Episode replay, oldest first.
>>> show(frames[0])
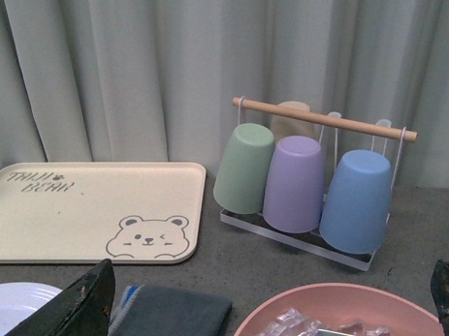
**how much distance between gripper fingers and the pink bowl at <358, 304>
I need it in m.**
0.283m.

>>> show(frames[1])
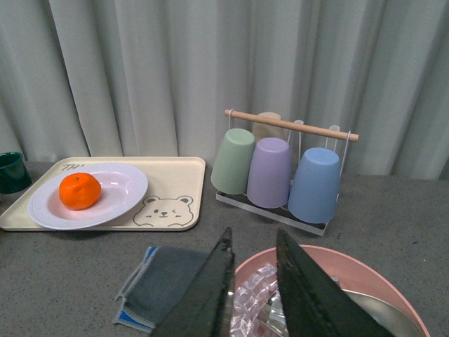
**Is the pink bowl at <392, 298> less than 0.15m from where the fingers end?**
No.

